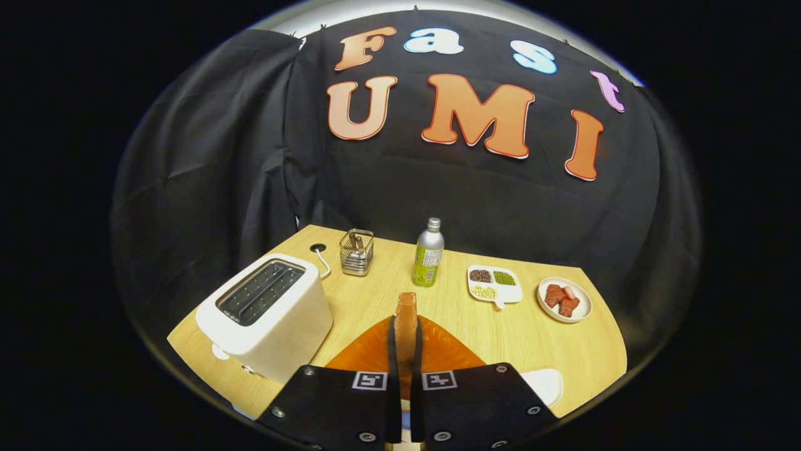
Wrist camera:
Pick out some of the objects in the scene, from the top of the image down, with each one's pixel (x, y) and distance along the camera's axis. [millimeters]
- orange letter: [507, 106]; 471 mm
- orange letter: [340, 124]; 682 mm
- green bottle: [430, 243]; 441 mm
- metal wire basket: [357, 246]; 463 mm
- white divided plate: [506, 294]; 462 mm
- red meat piece: [555, 294]; 438 mm
- red meat piece: [567, 305]; 392 mm
- white toaster: [273, 316]; 184 mm

